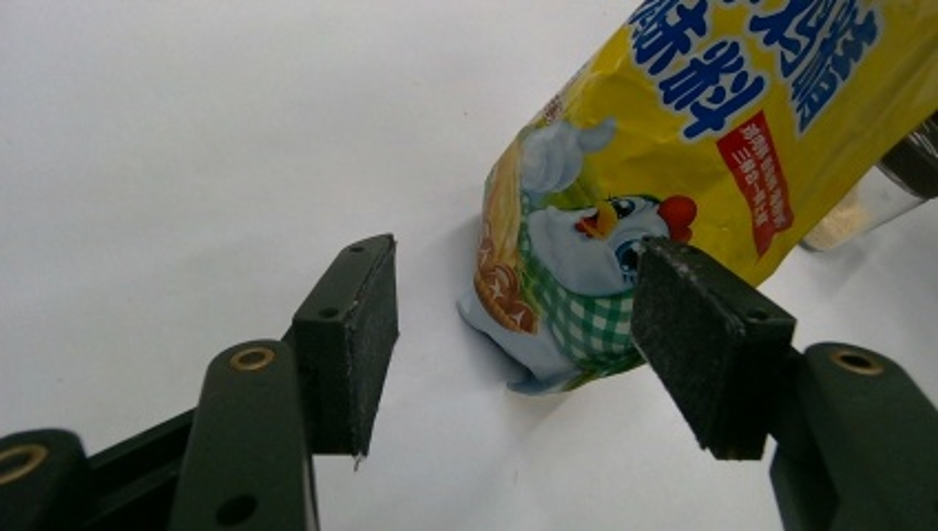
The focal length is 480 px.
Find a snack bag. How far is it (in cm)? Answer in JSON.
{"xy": [740, 102], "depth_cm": 11.9}
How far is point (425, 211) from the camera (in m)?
0.218
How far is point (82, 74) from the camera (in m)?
0.186
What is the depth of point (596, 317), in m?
0.144
